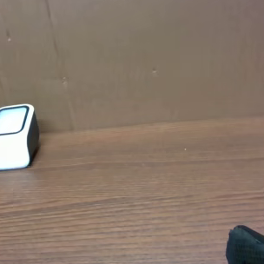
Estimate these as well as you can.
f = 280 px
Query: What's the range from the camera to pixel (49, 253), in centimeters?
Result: 32.1 centimeters.
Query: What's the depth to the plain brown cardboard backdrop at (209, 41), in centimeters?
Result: 56.9 centimeters.
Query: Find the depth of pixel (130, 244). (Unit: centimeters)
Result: 32.9 centimeters.
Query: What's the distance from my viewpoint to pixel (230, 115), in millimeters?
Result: 630 millimeters.
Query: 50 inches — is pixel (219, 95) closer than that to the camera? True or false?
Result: True.
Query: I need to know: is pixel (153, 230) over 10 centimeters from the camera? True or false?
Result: True.
